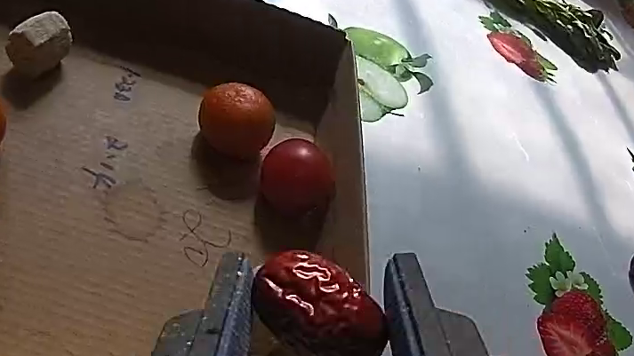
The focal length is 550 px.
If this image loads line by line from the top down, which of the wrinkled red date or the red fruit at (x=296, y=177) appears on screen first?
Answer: the red fruit
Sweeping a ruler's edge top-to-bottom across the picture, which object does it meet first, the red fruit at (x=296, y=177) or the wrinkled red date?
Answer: the red fruit
